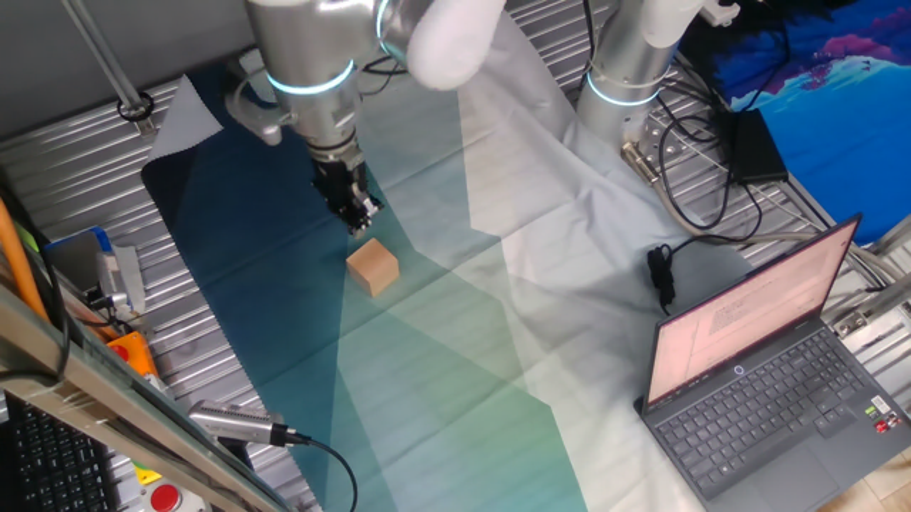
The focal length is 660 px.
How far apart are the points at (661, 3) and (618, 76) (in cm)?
16.2
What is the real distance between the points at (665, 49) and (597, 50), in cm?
10.8
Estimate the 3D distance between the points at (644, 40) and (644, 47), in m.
0.01
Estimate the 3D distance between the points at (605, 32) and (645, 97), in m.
0.14
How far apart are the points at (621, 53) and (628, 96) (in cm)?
8.7
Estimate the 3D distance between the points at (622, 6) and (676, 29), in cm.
8.6
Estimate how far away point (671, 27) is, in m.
0.94
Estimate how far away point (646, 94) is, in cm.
107.2
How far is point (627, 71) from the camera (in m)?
1.02
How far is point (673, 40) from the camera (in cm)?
98.1
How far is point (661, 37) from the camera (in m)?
0.95
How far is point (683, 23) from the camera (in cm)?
95.3
